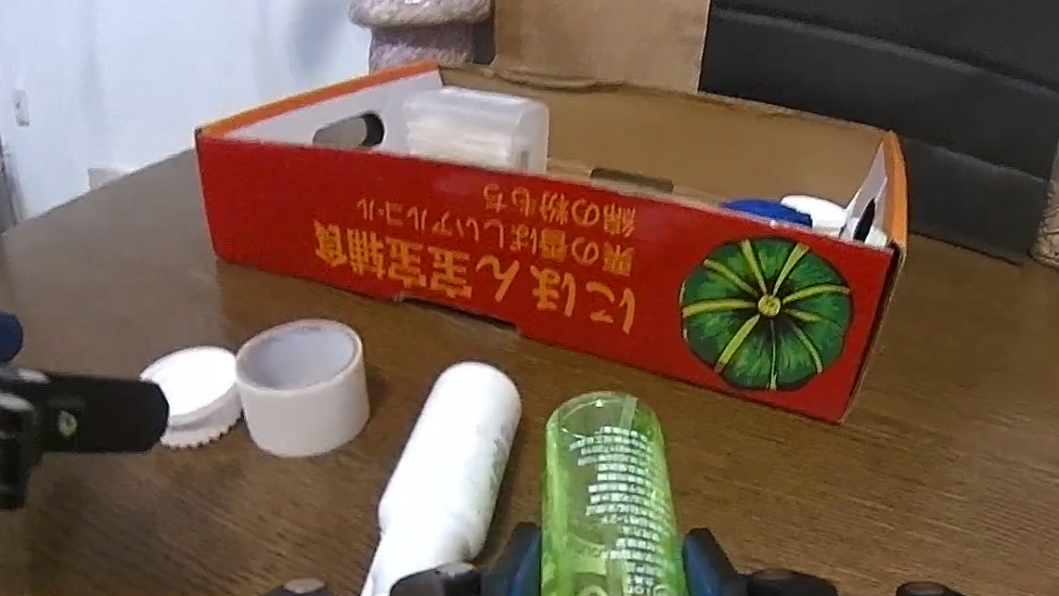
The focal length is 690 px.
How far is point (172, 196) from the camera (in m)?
0.41
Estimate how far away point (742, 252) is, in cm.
22.3
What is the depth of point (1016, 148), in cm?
39.0
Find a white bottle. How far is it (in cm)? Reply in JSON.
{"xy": [465, 452], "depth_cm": 17.8}
